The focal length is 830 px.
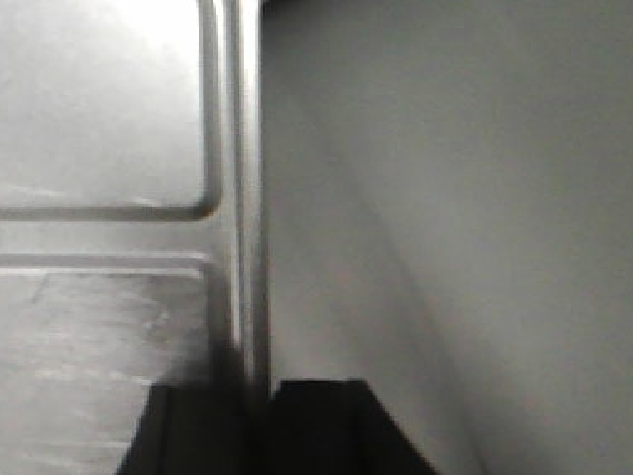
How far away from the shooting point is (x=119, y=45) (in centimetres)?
11.0

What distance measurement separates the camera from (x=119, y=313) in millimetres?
96

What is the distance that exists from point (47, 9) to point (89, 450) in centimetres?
5.8

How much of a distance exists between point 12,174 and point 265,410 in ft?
0.136

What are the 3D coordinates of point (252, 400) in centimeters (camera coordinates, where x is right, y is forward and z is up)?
(-0.8, 10.9, -2.1)

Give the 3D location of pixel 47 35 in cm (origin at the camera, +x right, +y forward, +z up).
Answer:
(-3.6, 10.9, 2.7)

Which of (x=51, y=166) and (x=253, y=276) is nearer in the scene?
(x=51, y=166)

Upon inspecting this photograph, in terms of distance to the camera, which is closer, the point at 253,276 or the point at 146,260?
the point at 146,260

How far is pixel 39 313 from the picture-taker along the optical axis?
0.318 feet

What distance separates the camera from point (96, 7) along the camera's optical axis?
10.8cm

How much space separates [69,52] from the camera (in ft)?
0.360

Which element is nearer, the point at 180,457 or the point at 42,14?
the point at 180,457

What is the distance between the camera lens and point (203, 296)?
95 mm

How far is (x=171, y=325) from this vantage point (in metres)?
0.096

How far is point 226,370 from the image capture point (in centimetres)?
10.2

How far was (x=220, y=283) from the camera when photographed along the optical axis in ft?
0.310

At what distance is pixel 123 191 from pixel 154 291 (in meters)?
0.012

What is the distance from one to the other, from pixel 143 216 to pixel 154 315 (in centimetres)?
1.2

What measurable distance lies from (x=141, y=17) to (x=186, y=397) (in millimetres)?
50

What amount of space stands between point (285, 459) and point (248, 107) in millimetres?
45

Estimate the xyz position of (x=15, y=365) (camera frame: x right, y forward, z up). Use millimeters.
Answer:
(-37, 99, -16)
